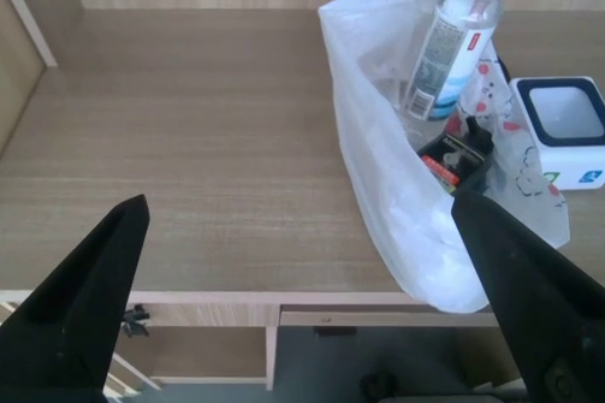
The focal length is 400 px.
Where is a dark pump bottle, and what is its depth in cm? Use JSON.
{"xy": [456, 156], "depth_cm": 40.2}
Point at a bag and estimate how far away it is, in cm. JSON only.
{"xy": [375, 28], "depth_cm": 44.8}
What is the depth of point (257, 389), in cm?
98.3
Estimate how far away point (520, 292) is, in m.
0.097
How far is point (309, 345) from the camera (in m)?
1.039
